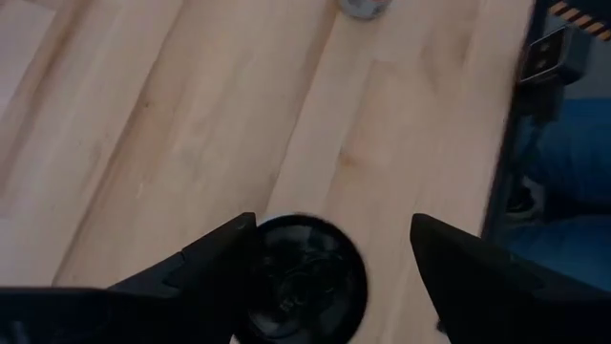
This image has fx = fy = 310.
* **measured depth of point x=326, y=37 (centimeters):** 30
* **depth separation point x=82, y=233 to point x=472, y=160 (centimeters):** 5
* **camera depth of point x=427, y=125 (centimeters):** 30
